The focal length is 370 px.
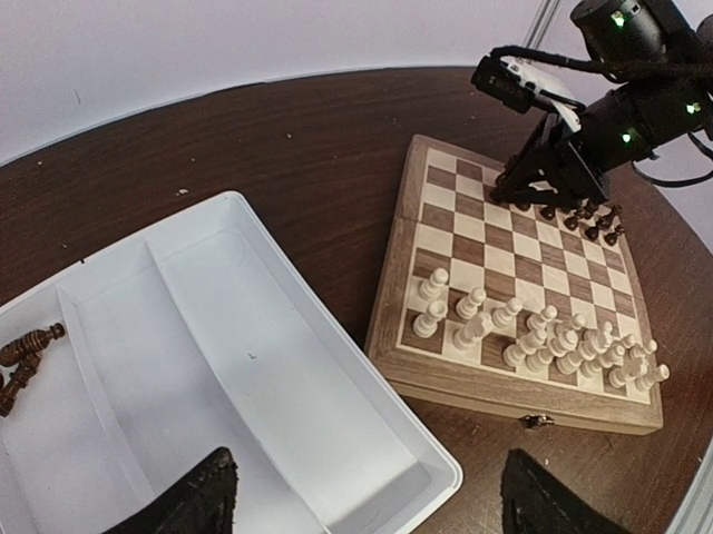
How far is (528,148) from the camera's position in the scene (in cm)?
31.3

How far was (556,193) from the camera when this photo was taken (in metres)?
0.294

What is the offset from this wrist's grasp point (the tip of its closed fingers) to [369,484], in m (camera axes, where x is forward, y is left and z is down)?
(0.125, -0.001, 0.081)

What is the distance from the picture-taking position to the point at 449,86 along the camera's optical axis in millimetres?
559

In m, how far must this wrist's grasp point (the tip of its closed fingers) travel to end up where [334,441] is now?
0.149

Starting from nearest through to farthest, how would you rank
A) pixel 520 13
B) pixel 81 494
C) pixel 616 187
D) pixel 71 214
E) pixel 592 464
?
pixel 81 494, pixel 592 464, pixel 71 214, pixel 616 187, pixel 520 13

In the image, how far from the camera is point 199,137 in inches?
14.71

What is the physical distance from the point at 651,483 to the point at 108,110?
2.429 ft

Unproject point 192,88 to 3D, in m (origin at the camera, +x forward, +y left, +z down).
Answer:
(0.428, 0.237, -0.257)

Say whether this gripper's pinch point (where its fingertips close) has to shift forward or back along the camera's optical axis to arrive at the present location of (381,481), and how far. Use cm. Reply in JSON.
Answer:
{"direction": "forward", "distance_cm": 12.7}

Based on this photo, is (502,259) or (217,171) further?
(217,171)

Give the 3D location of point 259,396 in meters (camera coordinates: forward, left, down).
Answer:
(0.237, 0.072, 0.080)

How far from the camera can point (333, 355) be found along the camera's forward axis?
26.1cm

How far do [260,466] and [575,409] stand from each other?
0.771ft

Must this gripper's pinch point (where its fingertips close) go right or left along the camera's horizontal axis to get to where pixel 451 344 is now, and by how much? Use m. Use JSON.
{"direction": "right", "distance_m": 0.060}

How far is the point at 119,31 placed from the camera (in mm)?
309

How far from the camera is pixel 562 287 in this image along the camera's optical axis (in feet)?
1.038

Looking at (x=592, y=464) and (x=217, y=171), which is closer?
(x=592, y=464)

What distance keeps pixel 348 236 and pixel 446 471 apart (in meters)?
0.211

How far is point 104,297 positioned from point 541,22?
3.065ft

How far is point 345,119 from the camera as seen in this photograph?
437 mm

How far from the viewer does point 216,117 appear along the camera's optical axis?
0.398 metres

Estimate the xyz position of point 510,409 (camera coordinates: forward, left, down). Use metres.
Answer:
(0.253, -0.107, 0.098)

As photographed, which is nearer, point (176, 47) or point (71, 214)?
point (71, 214)

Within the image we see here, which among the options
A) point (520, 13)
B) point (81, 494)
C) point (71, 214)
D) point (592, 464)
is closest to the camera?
point (81, 494)

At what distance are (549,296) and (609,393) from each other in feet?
0.337

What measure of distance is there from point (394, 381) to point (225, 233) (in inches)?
7.28
